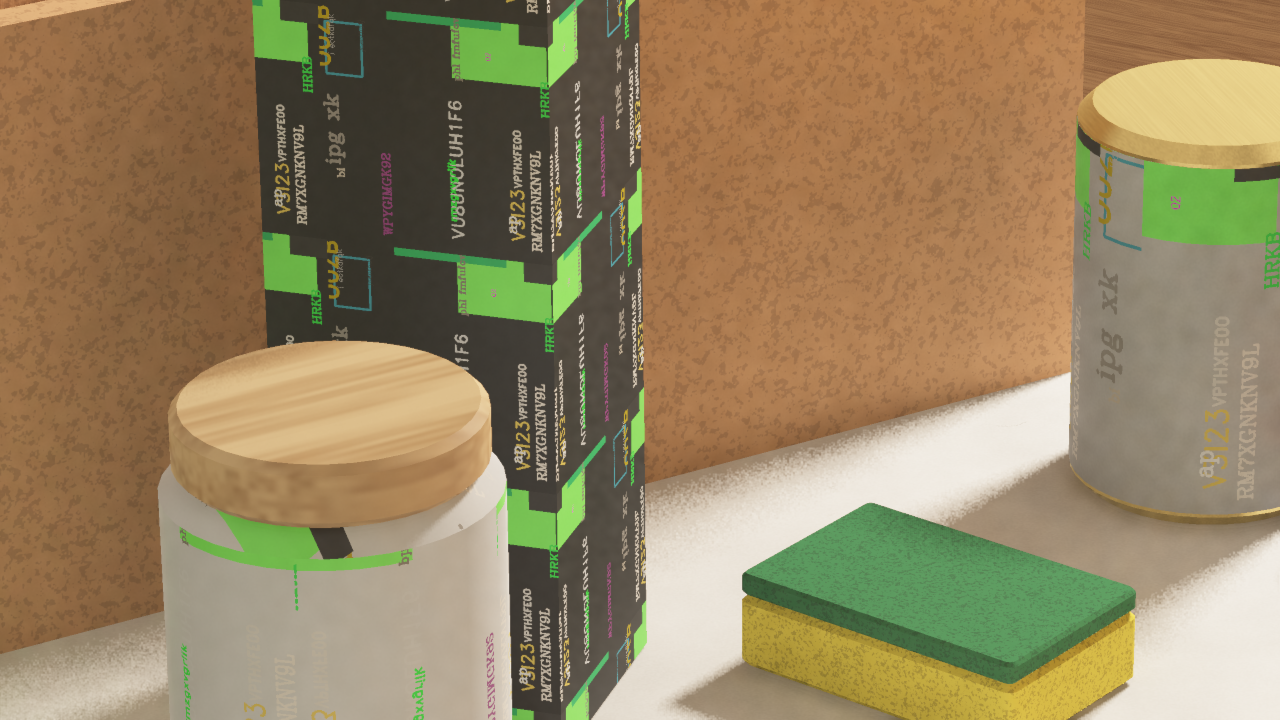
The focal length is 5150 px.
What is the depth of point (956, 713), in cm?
127.7
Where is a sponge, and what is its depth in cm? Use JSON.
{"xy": [936, 622], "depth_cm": 128.3}
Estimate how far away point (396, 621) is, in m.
1.110
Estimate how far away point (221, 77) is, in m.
1.307
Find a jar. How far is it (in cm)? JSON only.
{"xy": [335, 540], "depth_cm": 110.3}
